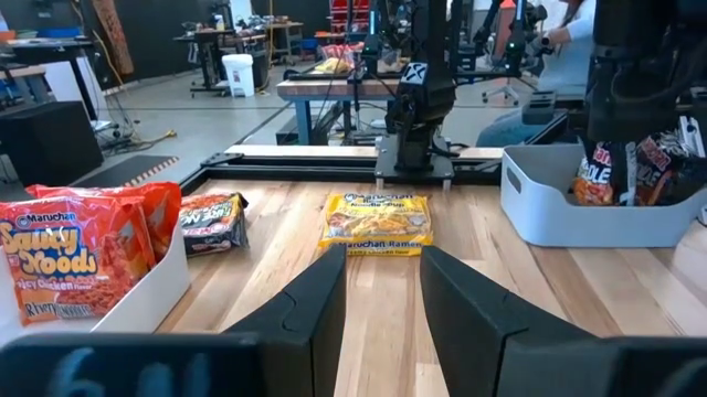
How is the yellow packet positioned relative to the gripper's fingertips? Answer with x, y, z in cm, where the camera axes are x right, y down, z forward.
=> (1.8, 0.8, 31.3)
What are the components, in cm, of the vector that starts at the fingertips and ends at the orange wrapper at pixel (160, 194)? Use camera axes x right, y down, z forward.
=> (-18.8, -2.5, 21.5)
